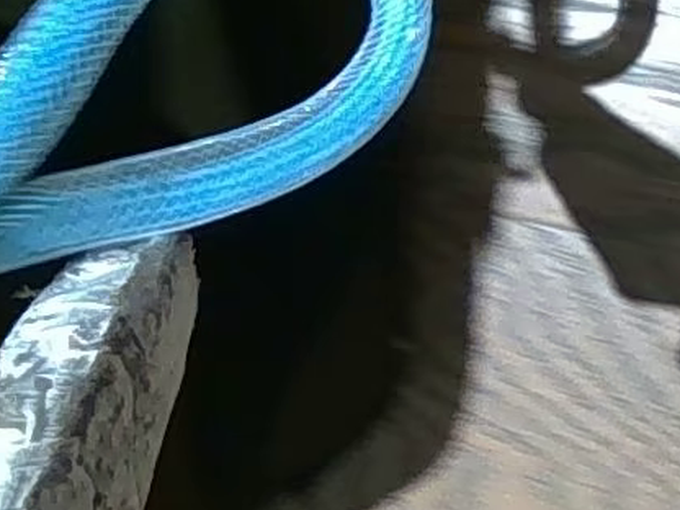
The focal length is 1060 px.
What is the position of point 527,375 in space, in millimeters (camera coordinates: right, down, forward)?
(44, 28, 246)

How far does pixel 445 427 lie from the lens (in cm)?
26.1

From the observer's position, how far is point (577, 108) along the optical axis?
0.728ft

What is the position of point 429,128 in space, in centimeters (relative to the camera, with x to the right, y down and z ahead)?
(2.0, -2.8, 23.8)

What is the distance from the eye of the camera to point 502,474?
258 mm

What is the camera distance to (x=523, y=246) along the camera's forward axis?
0.24 meters

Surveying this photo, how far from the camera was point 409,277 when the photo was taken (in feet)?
0.83

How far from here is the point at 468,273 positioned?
0.24 meters

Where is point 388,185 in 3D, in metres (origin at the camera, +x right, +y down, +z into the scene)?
(0.012, -0.016, 0.245)

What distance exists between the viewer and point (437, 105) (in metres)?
0.24

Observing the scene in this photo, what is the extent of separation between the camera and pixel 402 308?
0.837 feet

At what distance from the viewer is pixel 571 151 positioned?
0.23m
